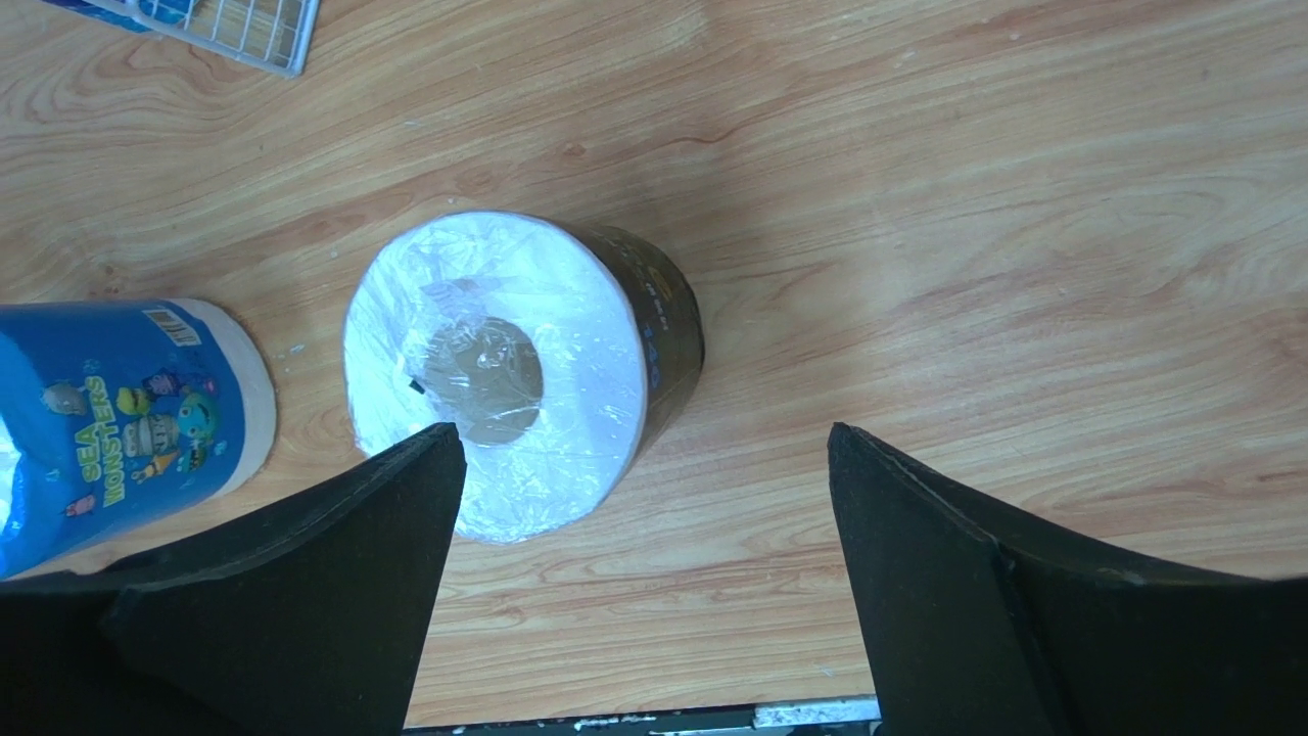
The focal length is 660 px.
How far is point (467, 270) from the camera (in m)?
0.189
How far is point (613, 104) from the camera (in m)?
0.277
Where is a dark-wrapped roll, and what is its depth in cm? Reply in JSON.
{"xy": [506, 368], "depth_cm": 18.8}
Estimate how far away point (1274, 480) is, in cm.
23.7
